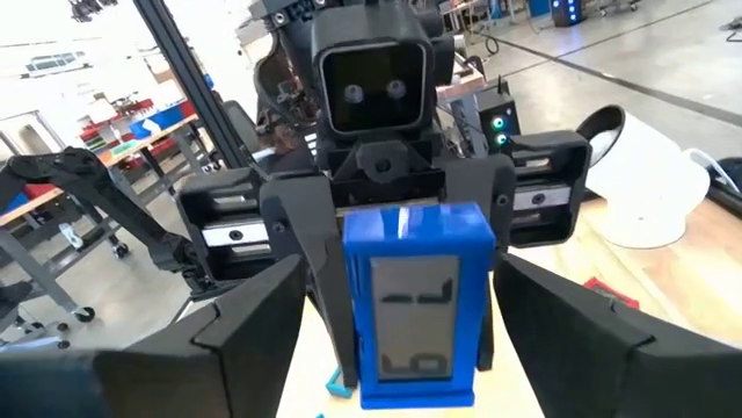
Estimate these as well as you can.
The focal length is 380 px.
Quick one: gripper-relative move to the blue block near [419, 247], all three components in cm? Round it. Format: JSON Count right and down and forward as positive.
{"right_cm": 0, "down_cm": -2, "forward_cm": -2}

